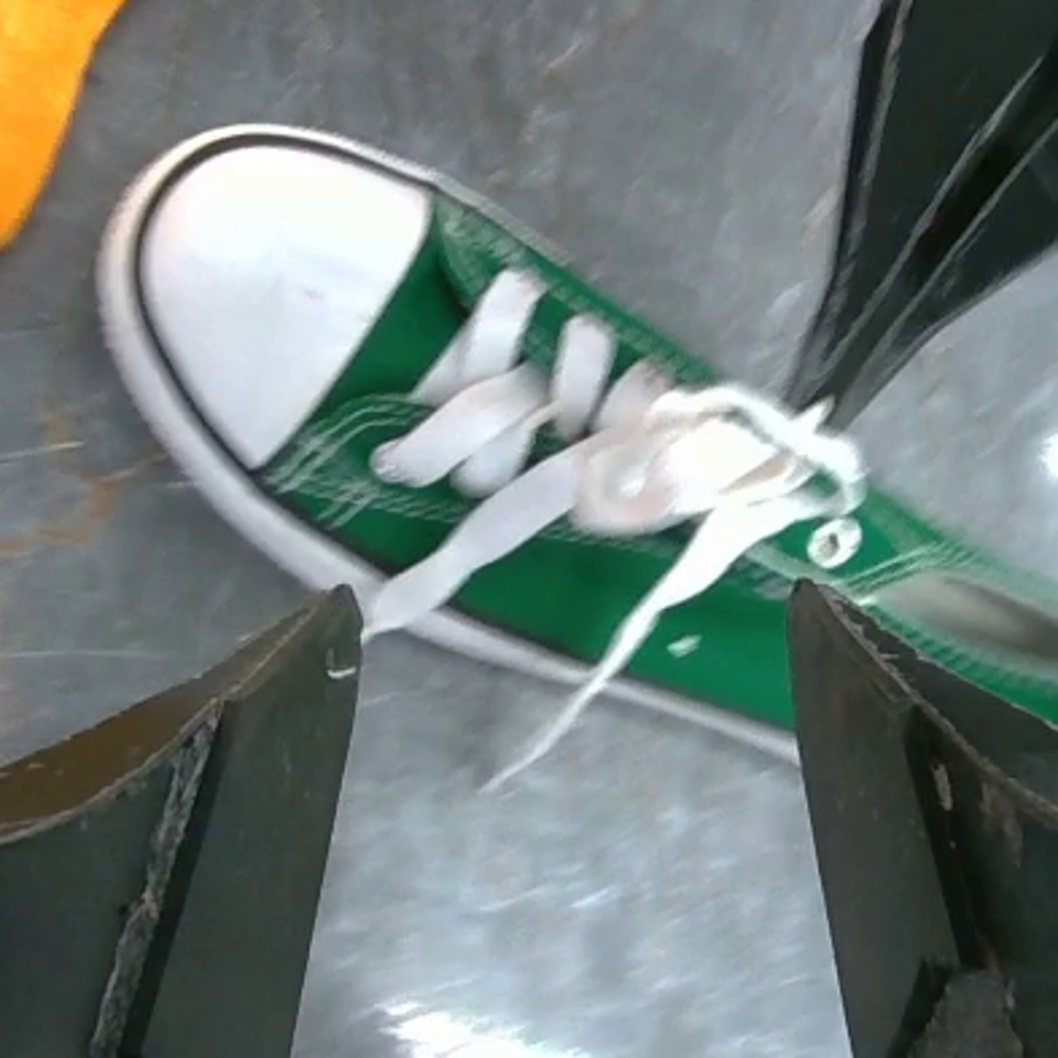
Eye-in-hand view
Operator: Would the white toe cap seen at [278, 249] be narrow enough to fit between fingers spread 7 centimeters apart? (Y/N)
Robot: Y
Operator: Measured from the white toe cap seen at [278, 249], is the green canvas sneaker up or down in the camera frame?
Robot: down
Operator: Horizontal centring check: should the white toe cap seen at [278, 249] move left or right, with the camera held still?
Robot: right
